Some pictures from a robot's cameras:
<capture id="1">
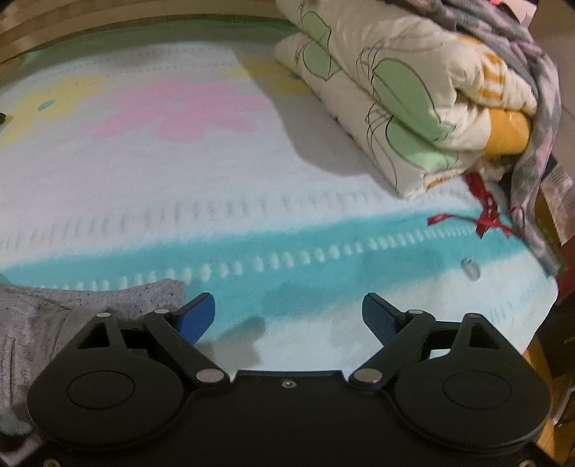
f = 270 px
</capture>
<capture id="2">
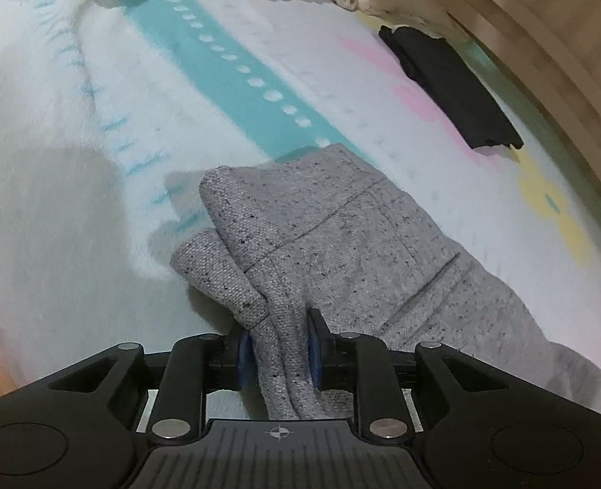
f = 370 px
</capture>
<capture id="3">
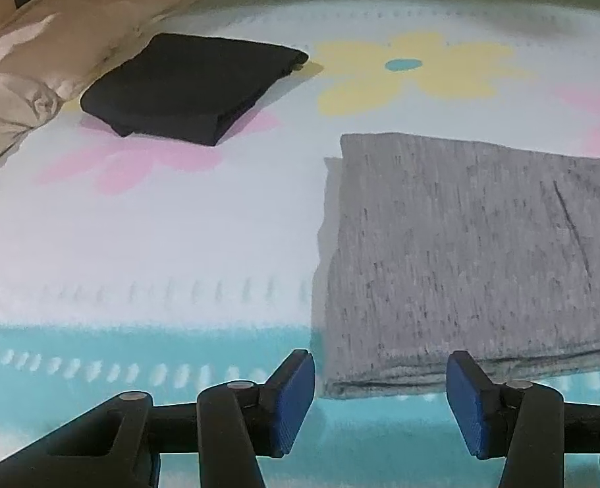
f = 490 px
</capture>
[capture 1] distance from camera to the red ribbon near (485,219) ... 39.8 centimeters.
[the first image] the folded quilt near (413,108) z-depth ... 28.2 centimeters.
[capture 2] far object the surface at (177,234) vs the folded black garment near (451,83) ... The folded black garment near (451,83).
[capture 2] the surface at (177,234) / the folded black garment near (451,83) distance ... 53.4 centimeters.
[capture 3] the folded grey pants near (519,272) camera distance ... 25.2 centimeters.
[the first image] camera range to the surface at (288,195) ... 34.5 centimeters.
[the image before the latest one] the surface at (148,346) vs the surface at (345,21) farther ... The surface at (345,21).
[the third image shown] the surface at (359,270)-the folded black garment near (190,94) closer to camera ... The surface at (359,270).
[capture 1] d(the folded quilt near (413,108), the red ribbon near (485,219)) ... 26.7 centimeters.
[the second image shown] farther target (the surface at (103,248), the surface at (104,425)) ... The surface at (103,248).
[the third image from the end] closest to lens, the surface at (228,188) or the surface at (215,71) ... The surface at (228,188).
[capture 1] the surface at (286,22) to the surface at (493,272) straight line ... 110.7 centimeters.
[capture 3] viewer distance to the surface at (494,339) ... 22.8 centimeters.
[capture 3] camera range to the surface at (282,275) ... 38.5 centimeters.
